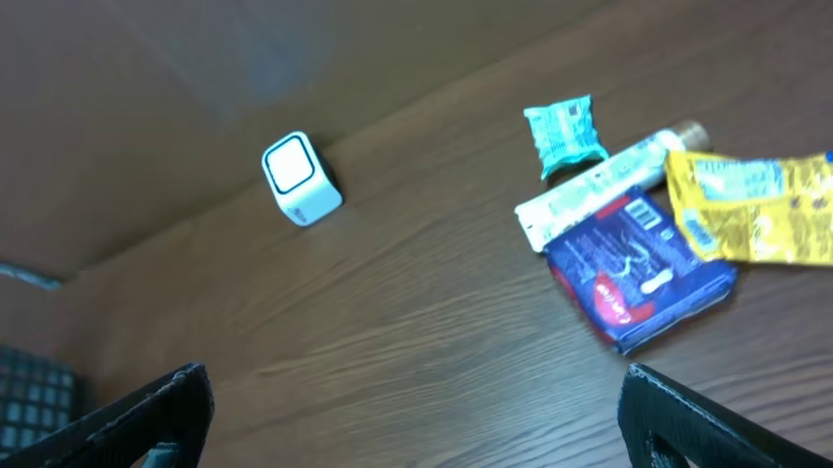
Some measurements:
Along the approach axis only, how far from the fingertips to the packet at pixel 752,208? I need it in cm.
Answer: Around 29.7 cm.
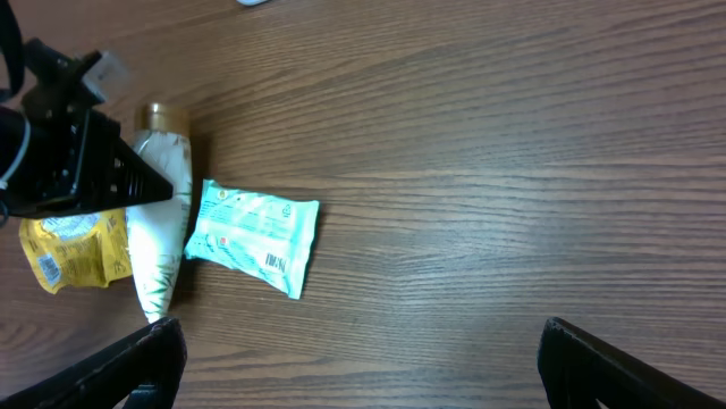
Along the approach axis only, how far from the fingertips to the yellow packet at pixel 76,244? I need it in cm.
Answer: Around 27.2 cm.
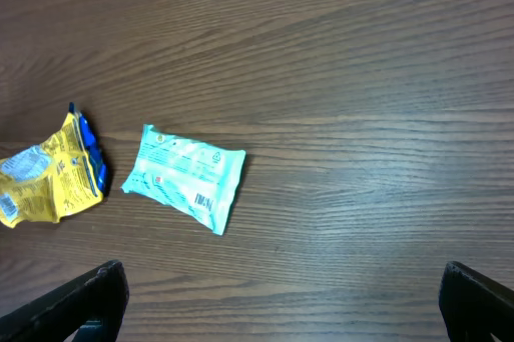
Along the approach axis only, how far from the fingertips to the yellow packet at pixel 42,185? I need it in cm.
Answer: Around 28.3 cm.
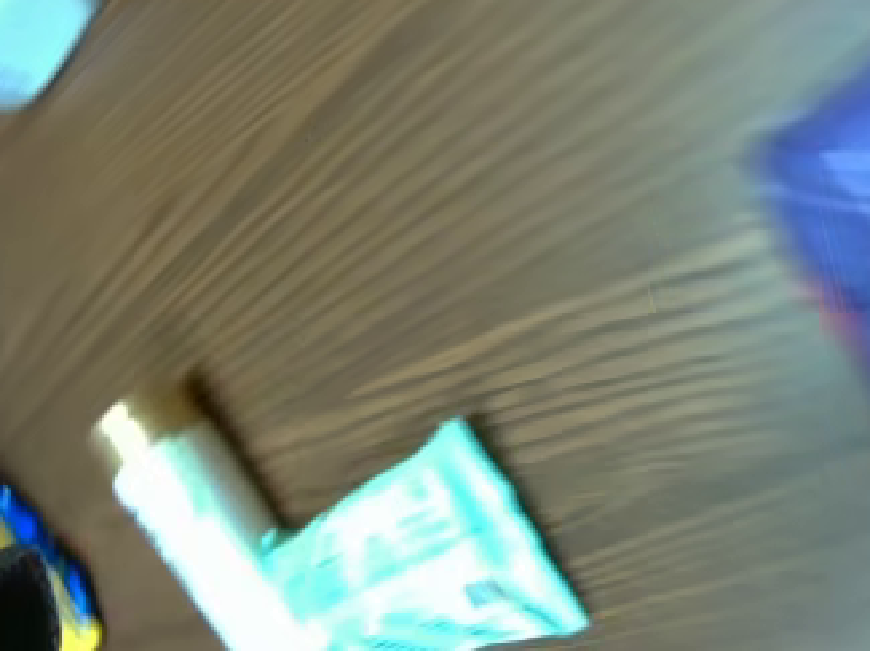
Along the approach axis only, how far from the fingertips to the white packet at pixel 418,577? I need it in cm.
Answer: Around 18.7 cm.
